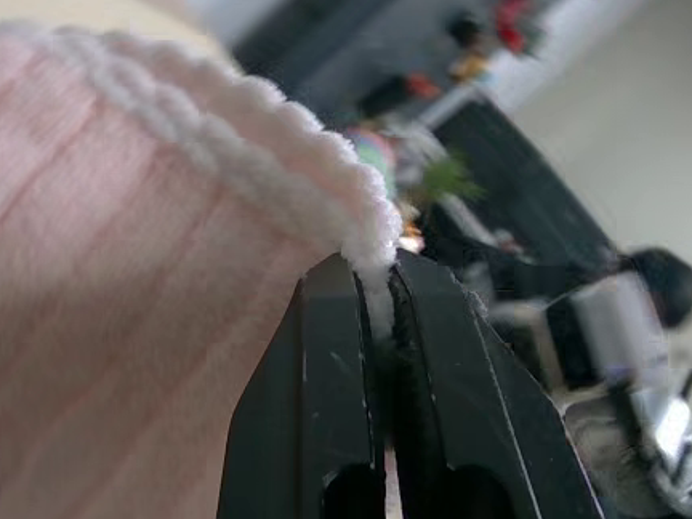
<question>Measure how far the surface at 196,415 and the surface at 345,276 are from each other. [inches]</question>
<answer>~1.5in</answer>
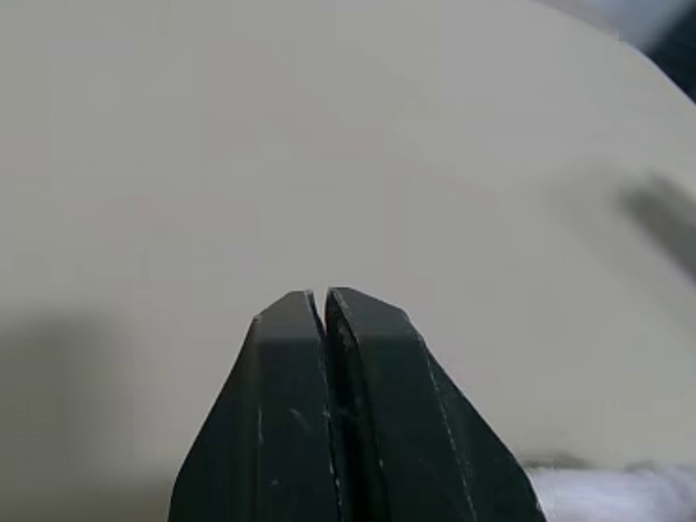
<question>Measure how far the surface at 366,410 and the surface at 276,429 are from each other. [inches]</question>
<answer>~0.3in</answer>
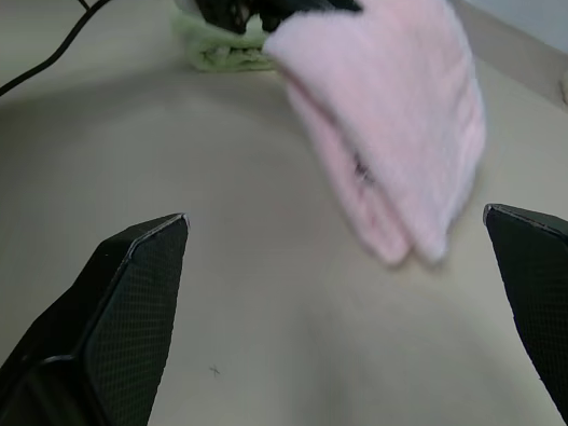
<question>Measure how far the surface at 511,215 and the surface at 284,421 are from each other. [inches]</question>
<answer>~5.7in</answer>
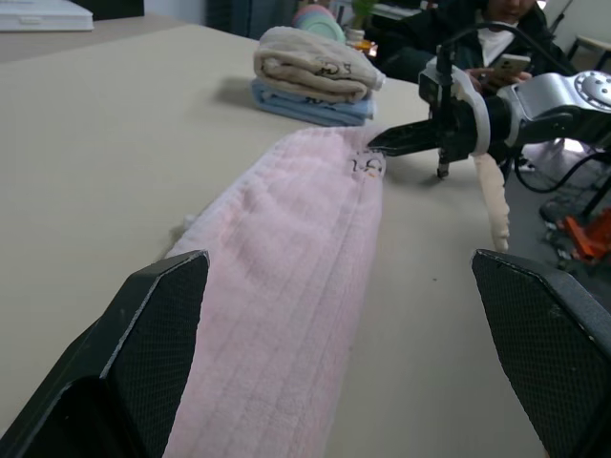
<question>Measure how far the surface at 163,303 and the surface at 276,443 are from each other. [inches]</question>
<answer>~4.8in</answer>
